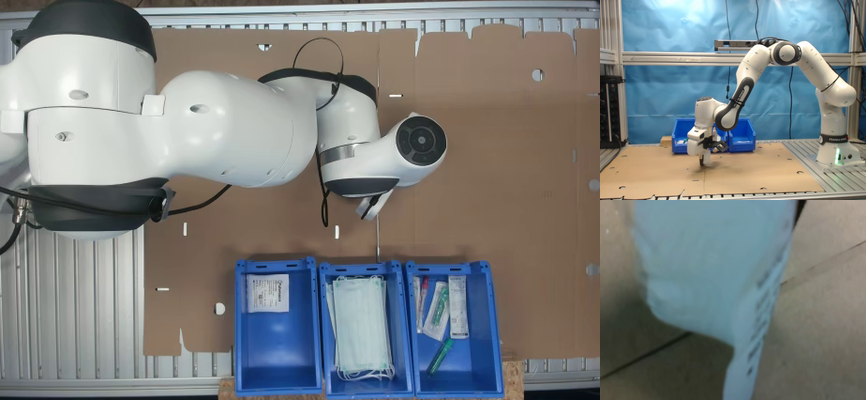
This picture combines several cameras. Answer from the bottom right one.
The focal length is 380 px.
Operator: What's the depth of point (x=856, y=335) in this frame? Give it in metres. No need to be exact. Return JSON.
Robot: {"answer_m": 0.11}
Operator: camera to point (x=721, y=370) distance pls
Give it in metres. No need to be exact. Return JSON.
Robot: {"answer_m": 0.10}
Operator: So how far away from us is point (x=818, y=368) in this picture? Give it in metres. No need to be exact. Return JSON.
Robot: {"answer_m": 0.10}
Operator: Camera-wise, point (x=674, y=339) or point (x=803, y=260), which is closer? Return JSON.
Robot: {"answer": "point (x=674, y=339)"}
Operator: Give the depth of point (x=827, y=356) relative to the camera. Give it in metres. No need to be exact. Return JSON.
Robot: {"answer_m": 0.10}
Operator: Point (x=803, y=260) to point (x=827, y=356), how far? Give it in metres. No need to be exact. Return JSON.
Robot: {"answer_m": 0.03}
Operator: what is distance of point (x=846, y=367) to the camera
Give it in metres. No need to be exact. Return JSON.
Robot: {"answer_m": 0.10}
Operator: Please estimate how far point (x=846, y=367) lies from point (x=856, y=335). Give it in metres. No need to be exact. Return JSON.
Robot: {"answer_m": 0.01}
